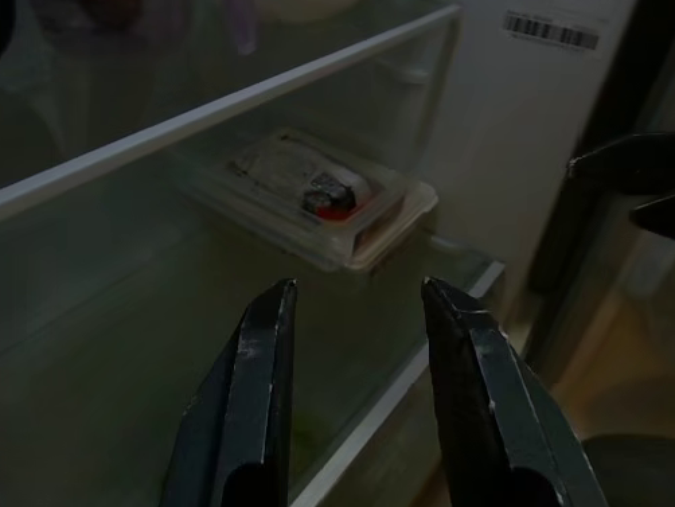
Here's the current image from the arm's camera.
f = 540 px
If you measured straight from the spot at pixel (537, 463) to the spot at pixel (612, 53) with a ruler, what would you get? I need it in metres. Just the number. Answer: 0.373
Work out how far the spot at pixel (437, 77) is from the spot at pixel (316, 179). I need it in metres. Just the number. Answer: 0.130
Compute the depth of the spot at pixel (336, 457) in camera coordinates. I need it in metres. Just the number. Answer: 0.366
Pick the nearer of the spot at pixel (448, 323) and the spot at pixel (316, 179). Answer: spot at pixel (448, 323)
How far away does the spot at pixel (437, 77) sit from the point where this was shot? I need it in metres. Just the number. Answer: 0.433
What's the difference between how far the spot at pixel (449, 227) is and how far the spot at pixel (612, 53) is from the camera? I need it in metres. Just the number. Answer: 0.140
